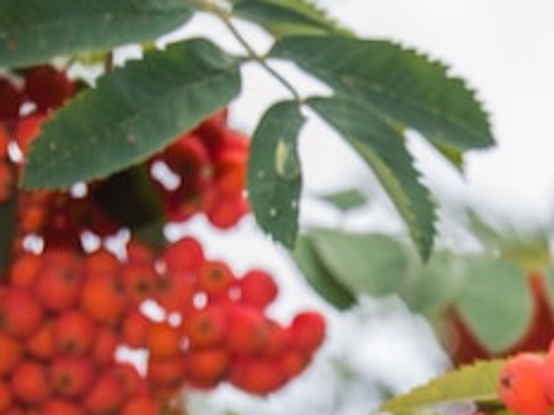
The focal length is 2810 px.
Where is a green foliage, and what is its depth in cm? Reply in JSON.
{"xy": [132, 113], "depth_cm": 48.1}
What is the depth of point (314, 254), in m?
0.580
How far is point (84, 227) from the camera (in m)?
0.540
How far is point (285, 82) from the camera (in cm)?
50.6
